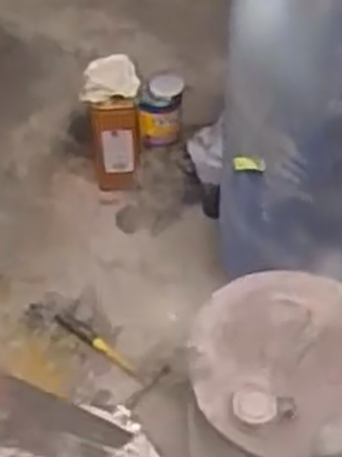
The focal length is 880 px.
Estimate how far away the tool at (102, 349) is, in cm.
189.0
